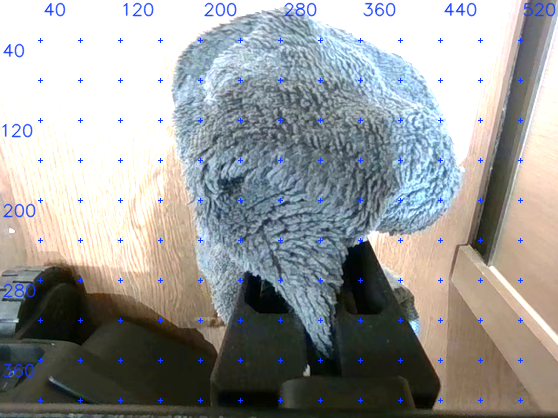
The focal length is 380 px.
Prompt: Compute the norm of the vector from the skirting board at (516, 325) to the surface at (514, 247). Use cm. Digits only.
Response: 8.5

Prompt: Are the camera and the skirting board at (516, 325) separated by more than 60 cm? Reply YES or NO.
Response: NO

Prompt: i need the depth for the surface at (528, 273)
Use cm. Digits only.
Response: 39.2

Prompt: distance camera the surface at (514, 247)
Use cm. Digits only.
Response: 41.6

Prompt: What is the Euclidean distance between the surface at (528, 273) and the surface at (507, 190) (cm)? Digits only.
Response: 9.5

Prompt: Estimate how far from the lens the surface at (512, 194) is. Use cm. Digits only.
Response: 41.8

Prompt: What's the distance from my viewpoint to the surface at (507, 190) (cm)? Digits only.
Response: 42.6

